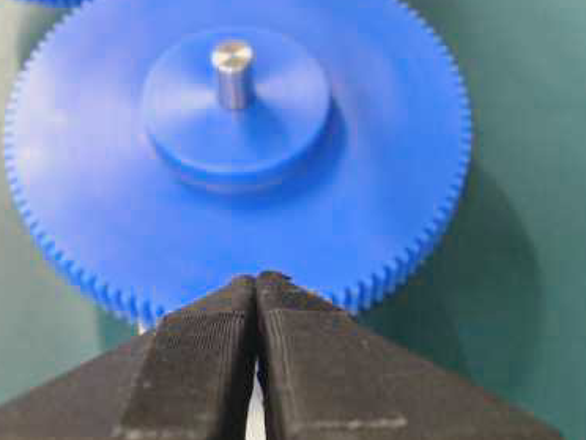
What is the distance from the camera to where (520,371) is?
1.102 ft

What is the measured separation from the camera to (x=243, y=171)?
311mm

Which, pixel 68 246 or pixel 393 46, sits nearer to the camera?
pixel 68 246

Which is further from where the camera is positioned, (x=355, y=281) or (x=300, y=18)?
(x=300, y=18)

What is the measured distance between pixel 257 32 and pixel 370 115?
4.7cm

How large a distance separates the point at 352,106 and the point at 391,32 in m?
0.034

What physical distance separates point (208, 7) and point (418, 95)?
3.15 inches

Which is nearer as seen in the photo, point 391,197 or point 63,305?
point 391,197

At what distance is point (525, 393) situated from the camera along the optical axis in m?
0.331

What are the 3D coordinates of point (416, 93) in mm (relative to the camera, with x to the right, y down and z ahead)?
(40, -41, 338)

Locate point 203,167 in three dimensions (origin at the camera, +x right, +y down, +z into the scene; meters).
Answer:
(-0.027, -0.016, 0.312)

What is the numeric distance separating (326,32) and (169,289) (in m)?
0.110

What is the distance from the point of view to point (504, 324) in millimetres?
346

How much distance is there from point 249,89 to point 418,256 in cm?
7.3

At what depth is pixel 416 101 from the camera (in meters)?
0.336

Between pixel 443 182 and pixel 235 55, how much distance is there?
0.245 ft

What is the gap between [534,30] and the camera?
41.7 centimetres

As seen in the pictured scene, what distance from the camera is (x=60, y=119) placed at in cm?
33.2

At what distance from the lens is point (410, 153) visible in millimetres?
326

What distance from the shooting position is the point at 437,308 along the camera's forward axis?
34.9 centimetres

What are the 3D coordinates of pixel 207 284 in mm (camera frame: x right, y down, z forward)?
(-25, 19, 300)
